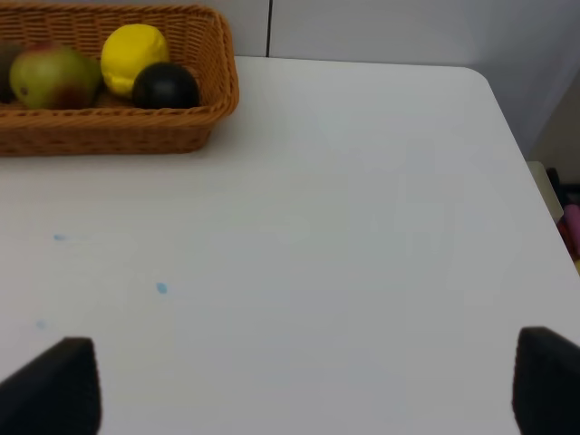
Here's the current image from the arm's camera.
Q1. What is the depth value of point x=59, y=418?
A1. 10.1 centimetres.

Q2. What depth would a depth sensor at the camera report for point x=115, y=217?
A2. 49.0 centimetres.

Q3. What's the distance to point x=82, y=273 from the camera position?
A3. 44.8 centimetres.

